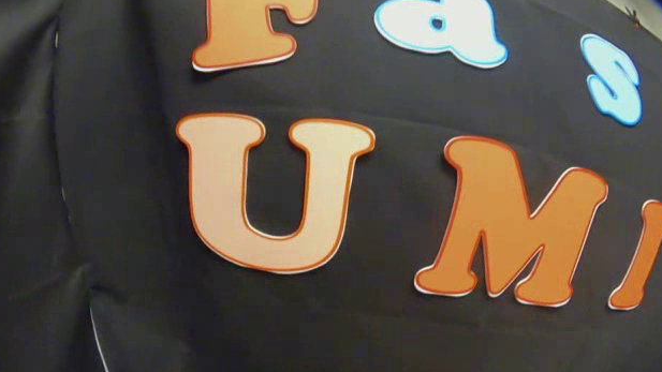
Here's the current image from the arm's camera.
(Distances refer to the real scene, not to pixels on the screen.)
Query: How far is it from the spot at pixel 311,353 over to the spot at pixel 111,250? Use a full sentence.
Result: The actual distance between the spot at pixel 311,353 and the spot at pixel 111,250 is close to 467 millimeters.
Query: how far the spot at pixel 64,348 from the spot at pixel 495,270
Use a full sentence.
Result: Measured in 3D, the distance from the spot at pixel 64,348 to the spot at pixel 495,270 is 887 millimeters.
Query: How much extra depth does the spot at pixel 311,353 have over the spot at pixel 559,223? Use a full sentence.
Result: Measured from the camera, the spot at pixel 311,353 sits behind the spot at pixel 559,223 by 91 millimeters.
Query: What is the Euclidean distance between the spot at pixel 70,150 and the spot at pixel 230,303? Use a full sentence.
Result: The real-world distance between the spot at pixel 70,150 and the spot at pixel 230,303 is approximately 461 millimeters.
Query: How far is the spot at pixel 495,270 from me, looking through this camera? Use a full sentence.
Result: Looking through the camera, the spot at pixel 495,270 is about 541 millimeters away.
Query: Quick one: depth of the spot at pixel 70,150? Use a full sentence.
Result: The range from the camera to the spot at pixel 70,150 is 501 millimeters.
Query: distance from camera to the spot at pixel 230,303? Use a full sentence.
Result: In camera coordinates, the spot at pixel 230,303 has a depth of 595 millimeters.
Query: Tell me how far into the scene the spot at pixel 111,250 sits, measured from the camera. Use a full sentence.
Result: The estimated depth of the spot at pixel 111,250 from the camera is 558 millimeters.
